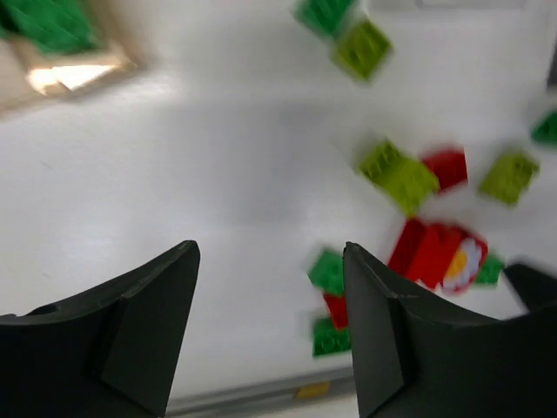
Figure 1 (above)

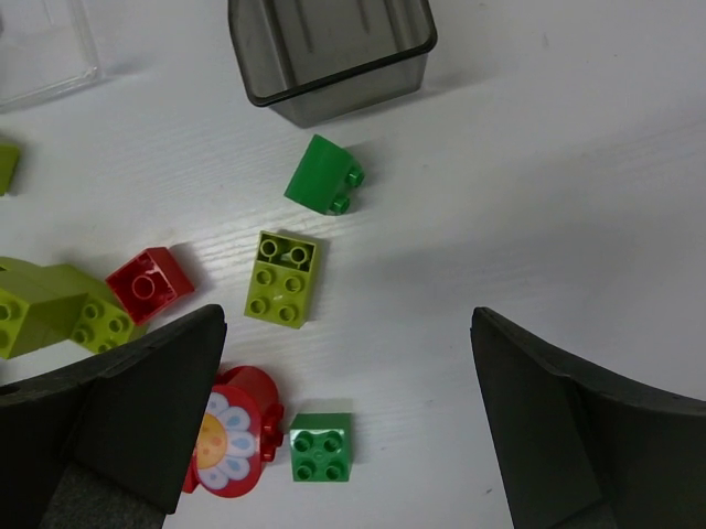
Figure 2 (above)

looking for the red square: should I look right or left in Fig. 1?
Right.
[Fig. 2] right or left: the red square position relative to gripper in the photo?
Left.
